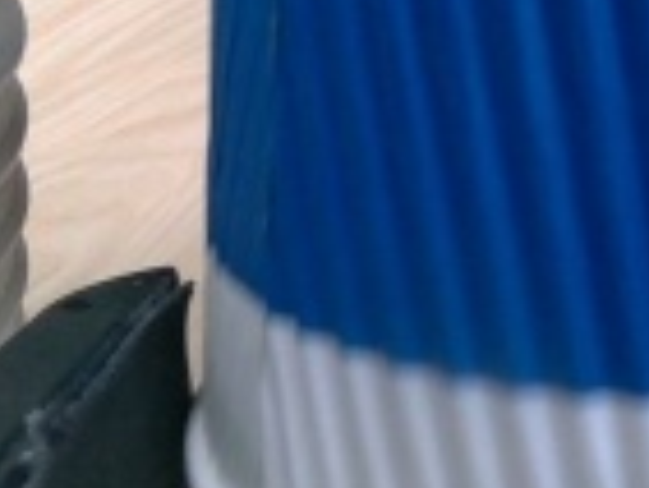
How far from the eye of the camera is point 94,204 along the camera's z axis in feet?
1.00

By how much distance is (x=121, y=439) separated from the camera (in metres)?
0.08

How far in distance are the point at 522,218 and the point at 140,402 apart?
4.2 centimetres

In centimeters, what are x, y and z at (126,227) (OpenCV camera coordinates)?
(-5.5, -0.4, 29.8)

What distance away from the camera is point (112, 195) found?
31.0 centimetres

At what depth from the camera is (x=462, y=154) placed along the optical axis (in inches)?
2.38

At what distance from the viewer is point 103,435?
0.08 metres

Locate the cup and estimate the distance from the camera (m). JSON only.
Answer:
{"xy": [586, 168], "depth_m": 0.056}

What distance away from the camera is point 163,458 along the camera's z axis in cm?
9.2

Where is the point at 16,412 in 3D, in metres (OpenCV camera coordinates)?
(-0.022, 0.012, 0.075)

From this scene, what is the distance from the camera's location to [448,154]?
61 millimetres

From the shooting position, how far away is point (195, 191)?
31.9 centimetres

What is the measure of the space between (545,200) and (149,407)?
0.04m
